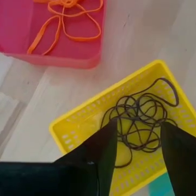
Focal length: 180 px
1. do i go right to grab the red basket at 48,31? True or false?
false
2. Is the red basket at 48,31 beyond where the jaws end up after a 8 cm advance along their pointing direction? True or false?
true
